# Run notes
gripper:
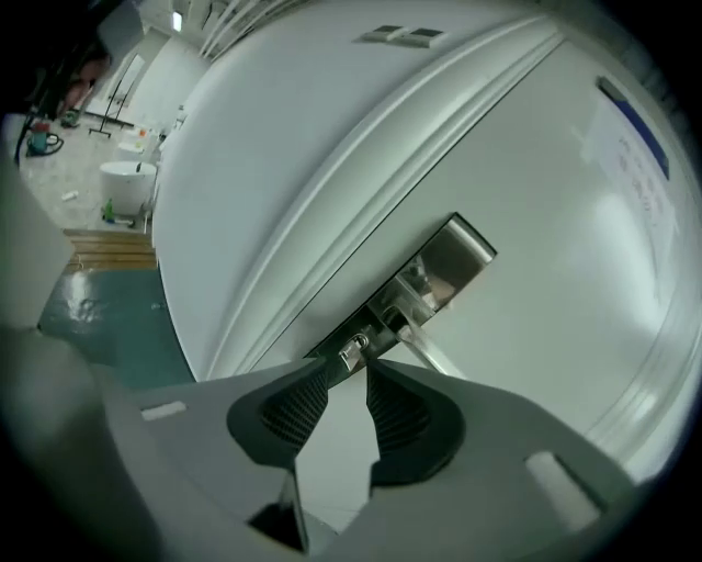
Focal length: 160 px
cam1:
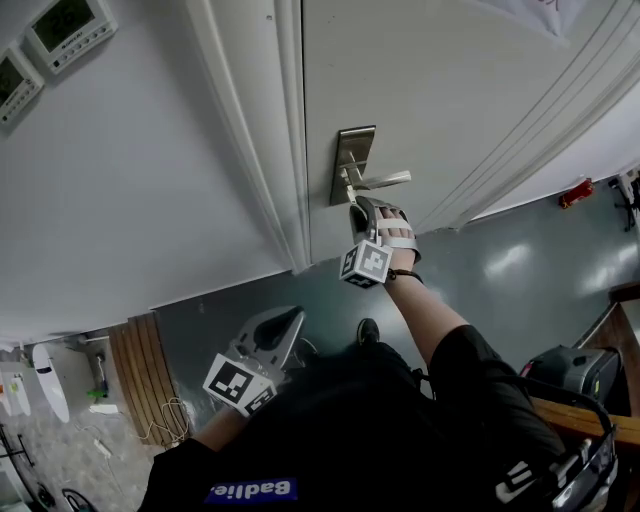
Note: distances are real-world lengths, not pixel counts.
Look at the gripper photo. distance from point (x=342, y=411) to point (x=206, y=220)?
23.5 inches
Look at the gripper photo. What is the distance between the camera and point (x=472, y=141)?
6.1 inches
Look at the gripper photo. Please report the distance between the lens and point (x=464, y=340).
7.0 inches
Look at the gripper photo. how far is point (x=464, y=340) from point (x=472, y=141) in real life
10.5 inches
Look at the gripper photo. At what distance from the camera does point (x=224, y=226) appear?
13.5 inches
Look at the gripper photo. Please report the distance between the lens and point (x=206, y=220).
15.2 inches
